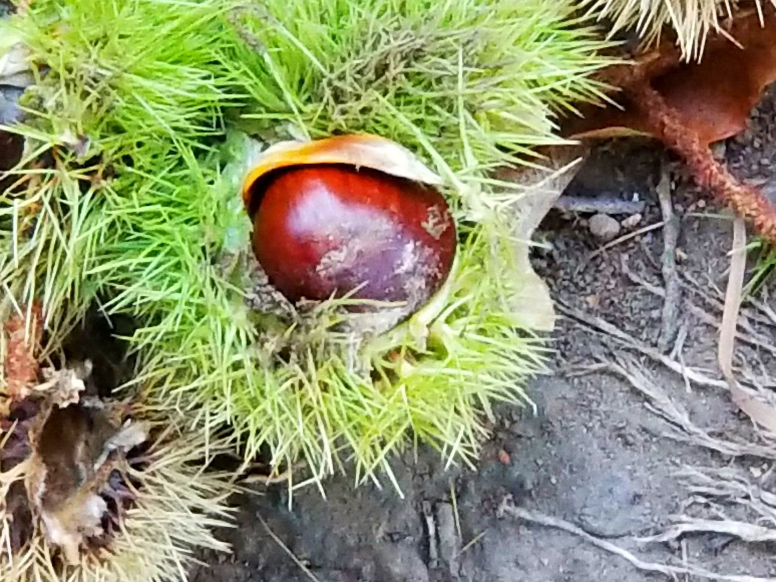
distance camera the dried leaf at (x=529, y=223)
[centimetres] 22.6 cm
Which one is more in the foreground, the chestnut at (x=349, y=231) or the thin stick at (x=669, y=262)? The chestnut
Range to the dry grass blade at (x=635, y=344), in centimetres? 23.9 cm
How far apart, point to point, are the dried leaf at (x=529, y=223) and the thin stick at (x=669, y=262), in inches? 1.0 in
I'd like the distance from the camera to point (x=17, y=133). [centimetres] 20.1 cm
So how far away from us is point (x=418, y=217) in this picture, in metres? 0.200 m
